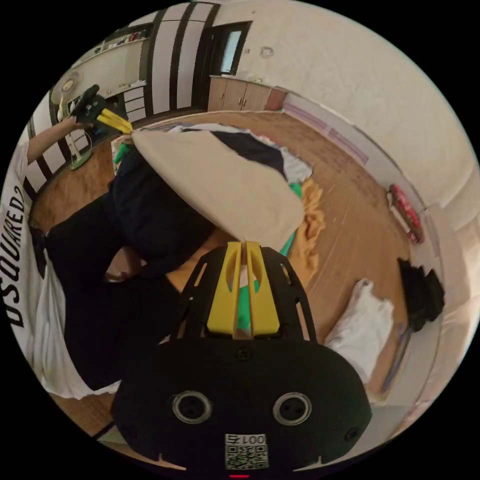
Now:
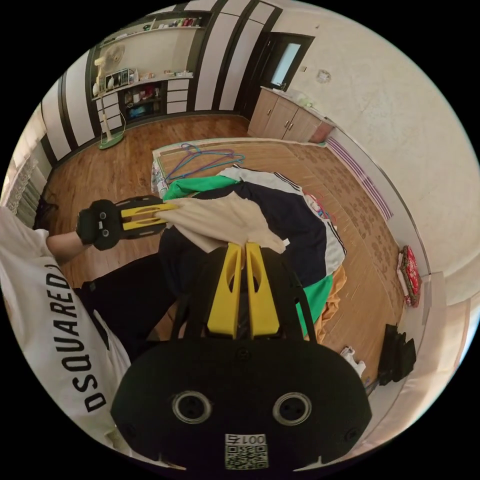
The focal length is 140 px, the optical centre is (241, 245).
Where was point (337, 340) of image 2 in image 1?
[343, 271]
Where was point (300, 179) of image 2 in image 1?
[253, 131]
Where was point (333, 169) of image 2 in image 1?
[293, 126]
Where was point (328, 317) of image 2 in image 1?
[314, 235]
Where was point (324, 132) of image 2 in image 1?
[278, 99]
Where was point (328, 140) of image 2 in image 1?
[285, 106]
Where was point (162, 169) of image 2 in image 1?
[118, 148]
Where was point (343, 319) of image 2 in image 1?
[340, 246]
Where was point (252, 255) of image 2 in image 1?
moved
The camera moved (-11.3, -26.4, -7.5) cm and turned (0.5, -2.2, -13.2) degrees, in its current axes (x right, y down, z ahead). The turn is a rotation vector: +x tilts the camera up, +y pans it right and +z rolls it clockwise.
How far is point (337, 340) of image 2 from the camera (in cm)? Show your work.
Match in image 1: (343, 271)
Lens distortion: too large to triangulate
Depth by eye ≈ 46.9 cm
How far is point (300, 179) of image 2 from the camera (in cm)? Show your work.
Match in image 1: (253, 131)
Lens distortion: too large to triangulate
Depth by eye ≈ 81.0 cm
